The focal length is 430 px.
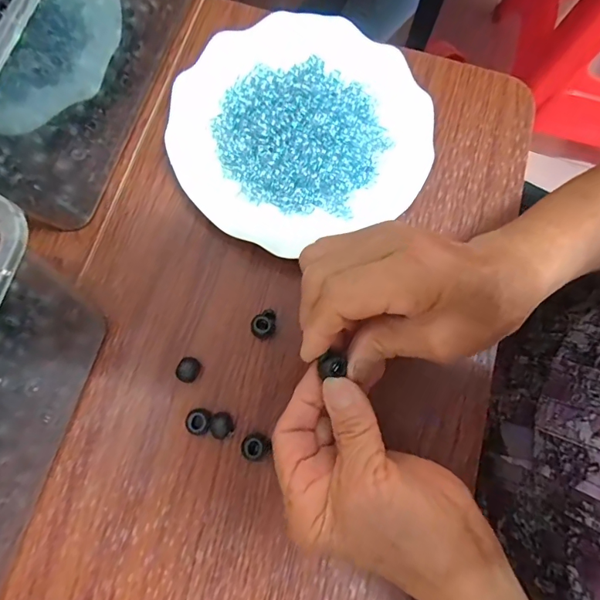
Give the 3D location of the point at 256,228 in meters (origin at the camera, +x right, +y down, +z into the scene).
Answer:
(-0.029, -0.049, 0.289)

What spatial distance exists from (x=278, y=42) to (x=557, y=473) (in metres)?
0.35

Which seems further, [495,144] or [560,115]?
[560,115]

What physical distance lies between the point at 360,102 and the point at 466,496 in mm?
264

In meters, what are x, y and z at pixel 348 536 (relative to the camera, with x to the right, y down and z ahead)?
(0.021, 0.101, 0.192)

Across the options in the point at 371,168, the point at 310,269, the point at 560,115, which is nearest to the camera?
the point at 310,269

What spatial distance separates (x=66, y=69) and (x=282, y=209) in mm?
161

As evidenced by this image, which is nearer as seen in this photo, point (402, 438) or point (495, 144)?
point (402, 438)

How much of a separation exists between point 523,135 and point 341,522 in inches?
12.18

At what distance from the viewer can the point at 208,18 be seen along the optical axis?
357mm

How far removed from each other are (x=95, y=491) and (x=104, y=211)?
18.7cm

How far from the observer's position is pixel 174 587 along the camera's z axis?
10.57 inches

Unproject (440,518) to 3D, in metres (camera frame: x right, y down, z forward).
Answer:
(0.061, 0.094, 0.191)

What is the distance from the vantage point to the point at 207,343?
0.29m

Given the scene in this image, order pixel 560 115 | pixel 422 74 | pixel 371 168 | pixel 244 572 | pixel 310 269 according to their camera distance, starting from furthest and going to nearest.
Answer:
pixel 560 115 → pixel 422 74 → pixel 371 168 → pixel 244 572 → pixel 310 269

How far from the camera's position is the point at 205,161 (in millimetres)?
304

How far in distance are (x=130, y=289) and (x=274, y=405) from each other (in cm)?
12.5

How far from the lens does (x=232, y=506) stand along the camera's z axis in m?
0.28

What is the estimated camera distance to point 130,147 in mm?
322

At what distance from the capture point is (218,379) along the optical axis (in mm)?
288

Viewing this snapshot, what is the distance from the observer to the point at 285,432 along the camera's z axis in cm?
22.6

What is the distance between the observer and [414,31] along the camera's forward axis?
617mm
